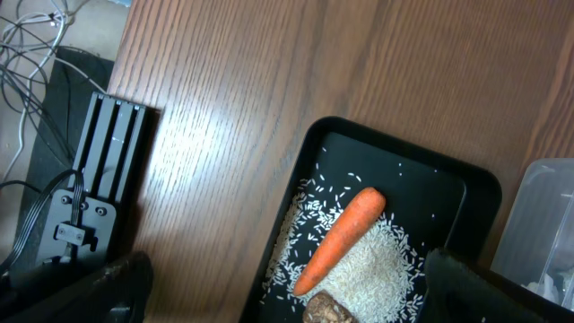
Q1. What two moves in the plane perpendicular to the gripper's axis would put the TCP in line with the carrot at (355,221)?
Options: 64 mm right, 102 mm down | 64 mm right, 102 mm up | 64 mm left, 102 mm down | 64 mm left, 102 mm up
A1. 64 mm right, 102 mm down

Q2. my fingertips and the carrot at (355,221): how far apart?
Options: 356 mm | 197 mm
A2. 197 mm

